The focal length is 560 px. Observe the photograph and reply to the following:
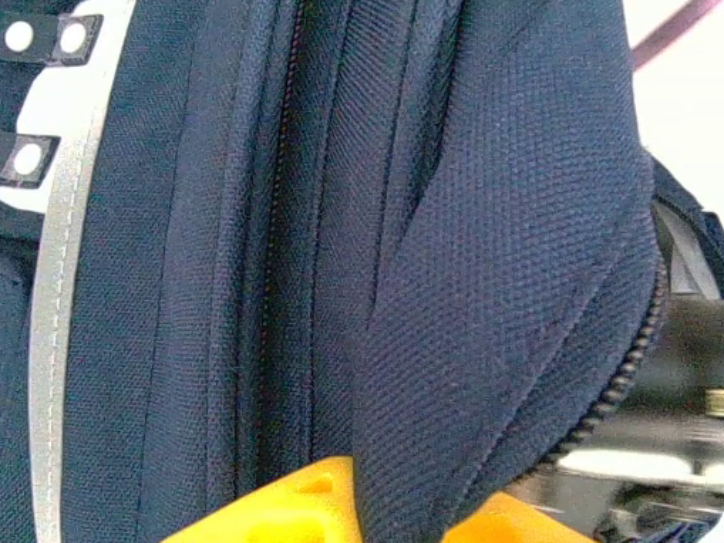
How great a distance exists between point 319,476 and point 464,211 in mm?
44

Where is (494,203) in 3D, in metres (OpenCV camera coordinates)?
(0.017, -0.008, 0.070)

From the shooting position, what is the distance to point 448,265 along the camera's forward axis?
0.069m

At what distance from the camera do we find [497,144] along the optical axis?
73mm

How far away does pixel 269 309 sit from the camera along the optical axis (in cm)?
11.2

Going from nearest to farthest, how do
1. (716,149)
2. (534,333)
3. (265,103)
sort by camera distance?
(534,333)
(265,103)
(716,149)

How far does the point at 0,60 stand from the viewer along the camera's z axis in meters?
0.288

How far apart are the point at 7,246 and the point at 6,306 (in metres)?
0.030

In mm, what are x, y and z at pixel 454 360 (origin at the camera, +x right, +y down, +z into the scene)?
(11, 10, 65)

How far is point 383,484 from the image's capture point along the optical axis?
66 millimetres

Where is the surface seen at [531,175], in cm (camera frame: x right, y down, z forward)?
(2.1, -1.2, 7.0)

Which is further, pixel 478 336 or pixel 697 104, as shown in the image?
pixel 697 104

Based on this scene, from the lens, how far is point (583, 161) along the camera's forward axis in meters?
0.069

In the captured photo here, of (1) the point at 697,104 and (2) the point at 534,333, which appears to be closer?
(2) the point at 534,333

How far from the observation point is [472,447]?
0.060 meters

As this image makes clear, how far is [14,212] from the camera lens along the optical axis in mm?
267

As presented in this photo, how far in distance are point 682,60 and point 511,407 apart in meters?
0.439

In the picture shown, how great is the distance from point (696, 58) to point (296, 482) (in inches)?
17.73

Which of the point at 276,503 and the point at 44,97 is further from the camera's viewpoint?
the point at 44,97

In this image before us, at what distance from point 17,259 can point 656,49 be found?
0.430 meters

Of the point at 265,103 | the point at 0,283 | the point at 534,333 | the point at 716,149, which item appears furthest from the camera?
the point at 716,149

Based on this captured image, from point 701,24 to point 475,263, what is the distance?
0.453 meters

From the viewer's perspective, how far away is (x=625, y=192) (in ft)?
0.217
